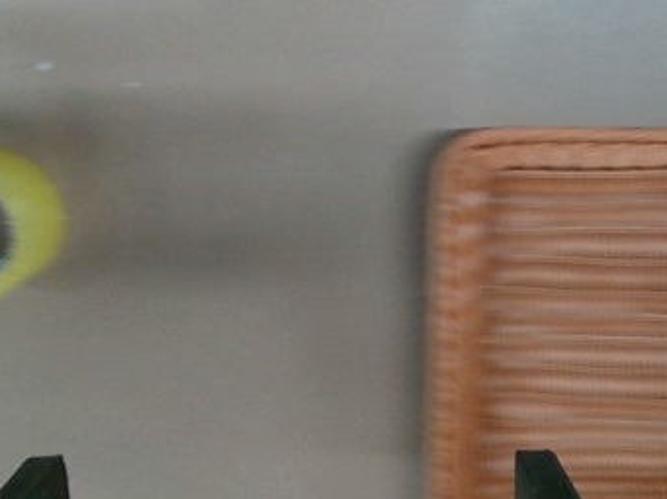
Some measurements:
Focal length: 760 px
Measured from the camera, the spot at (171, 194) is 585 millimeters away.
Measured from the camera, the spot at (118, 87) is 567 millimeters away.
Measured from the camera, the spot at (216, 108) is 562 millimeters away.
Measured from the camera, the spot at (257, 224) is 583 millimeters away.
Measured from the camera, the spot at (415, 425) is 612 millimeters away.
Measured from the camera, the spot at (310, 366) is 610 millimeters away.
